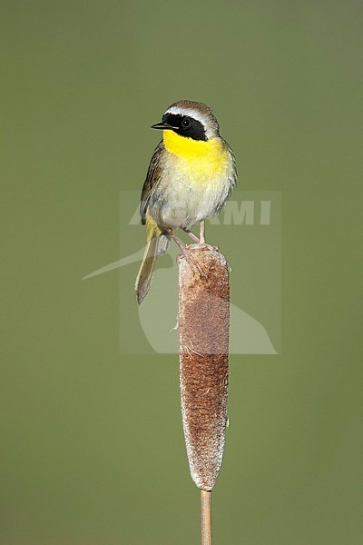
the bird grip opening	4.4 centimetres.
the bird depth estimate	57.0 centimetres.
the bird longest dimension	11.0 centimetres.
